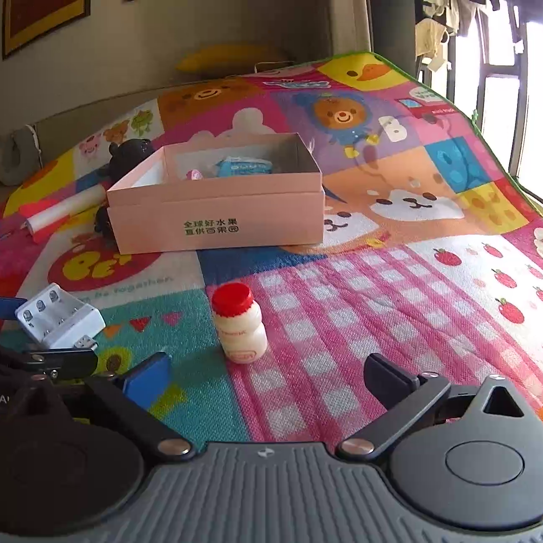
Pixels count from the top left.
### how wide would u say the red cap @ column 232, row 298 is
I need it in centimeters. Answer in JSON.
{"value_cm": 2.1}

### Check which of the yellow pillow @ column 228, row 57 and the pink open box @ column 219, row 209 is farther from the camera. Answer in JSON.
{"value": "yellow pillow"}

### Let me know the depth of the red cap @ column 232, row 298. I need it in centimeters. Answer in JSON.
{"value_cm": 15.7}

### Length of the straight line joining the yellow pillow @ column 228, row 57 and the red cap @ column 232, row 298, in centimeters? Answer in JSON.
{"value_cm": 108.8}

